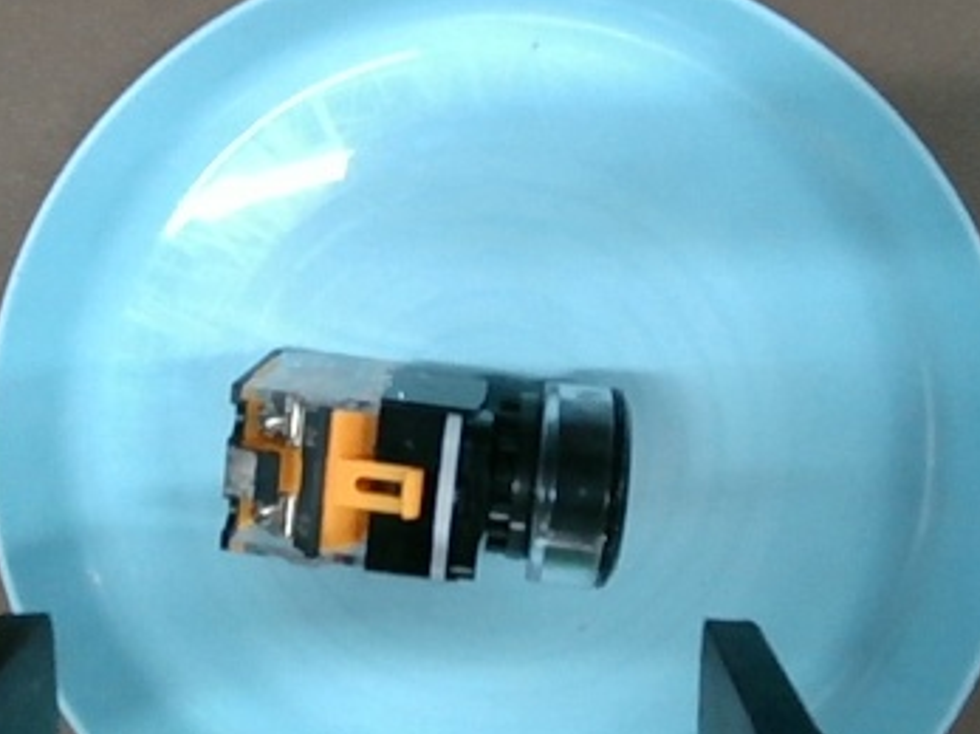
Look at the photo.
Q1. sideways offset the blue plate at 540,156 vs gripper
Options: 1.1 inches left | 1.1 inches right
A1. 1.1 inches right

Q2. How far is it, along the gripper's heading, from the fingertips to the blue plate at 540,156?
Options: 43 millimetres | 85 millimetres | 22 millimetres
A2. 43 millimetres

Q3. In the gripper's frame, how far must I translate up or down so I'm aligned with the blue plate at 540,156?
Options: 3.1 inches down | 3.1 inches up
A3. 3.1 inches up

